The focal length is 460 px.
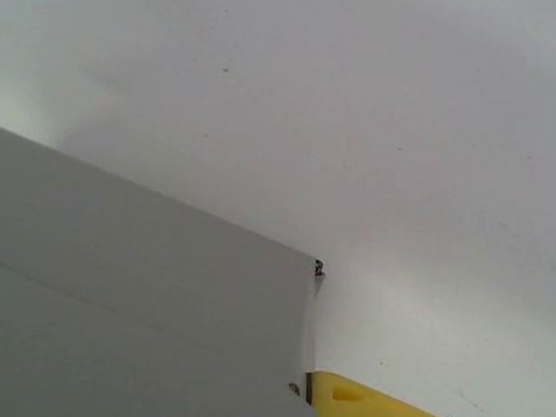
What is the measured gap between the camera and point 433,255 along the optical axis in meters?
0.201

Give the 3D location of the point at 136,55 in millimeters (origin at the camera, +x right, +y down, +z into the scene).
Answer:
(-70, -77, 234)

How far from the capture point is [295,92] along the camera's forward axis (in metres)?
0.221

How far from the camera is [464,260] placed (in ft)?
0.652

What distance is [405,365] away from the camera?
0.639 ft

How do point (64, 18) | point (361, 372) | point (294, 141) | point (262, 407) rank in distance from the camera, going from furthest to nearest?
point (64, 18), point (294, 141), point (361, 372), point (262, 407)

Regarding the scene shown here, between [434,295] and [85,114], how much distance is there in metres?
0.189

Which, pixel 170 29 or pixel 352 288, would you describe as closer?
pixel 352 288

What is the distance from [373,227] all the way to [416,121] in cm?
5.4

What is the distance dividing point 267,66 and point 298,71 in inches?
0.62

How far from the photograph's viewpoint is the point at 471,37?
21.5cm

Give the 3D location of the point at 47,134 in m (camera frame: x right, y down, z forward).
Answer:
(-0.114, -0.037, 0.233)

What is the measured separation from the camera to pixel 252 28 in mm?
229

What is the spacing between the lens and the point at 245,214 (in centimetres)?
21.4

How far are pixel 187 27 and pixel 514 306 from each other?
0.673 ft

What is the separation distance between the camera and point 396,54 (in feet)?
0.715

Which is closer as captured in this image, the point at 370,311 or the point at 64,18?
the point at 370,311
